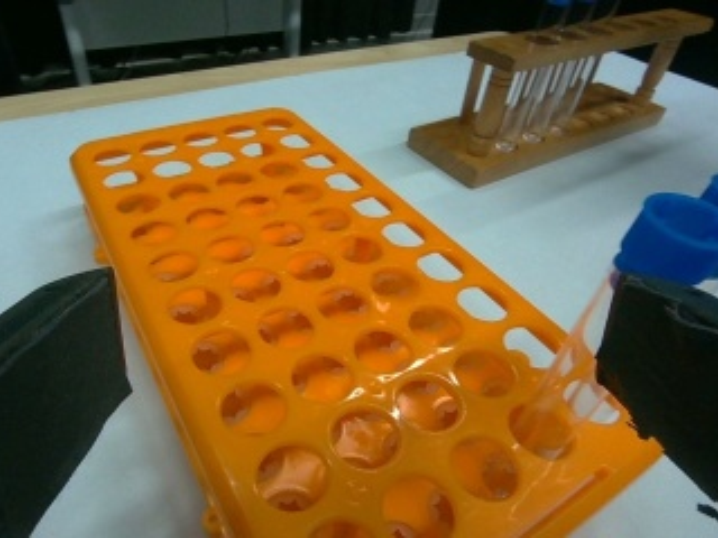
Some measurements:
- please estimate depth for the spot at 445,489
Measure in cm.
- 12.5 cm
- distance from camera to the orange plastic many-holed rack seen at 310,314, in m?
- 0.163 m
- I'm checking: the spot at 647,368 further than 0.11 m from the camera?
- nope
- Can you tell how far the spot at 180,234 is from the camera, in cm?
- 18.7 cm
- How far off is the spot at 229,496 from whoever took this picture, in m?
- 0.116 m
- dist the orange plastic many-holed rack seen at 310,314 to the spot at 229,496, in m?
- 0.064 m
